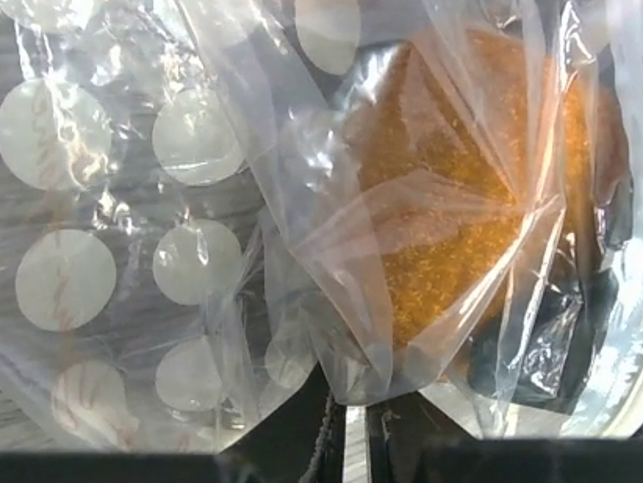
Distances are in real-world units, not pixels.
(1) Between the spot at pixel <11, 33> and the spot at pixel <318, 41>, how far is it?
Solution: Straight line: 5.4 centimeters.
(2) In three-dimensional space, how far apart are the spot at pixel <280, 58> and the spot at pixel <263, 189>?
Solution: Looks like 2.6 centimeters.
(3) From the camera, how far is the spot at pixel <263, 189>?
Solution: 13.1 centimeters from the camera.
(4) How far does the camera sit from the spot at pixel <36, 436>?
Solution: Maybe 12.1 centimeters.
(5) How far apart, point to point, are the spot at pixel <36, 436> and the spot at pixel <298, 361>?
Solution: They're about 5.4 centimeters apart.
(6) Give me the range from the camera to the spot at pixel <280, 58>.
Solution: 12.5 centimeters, roughly.
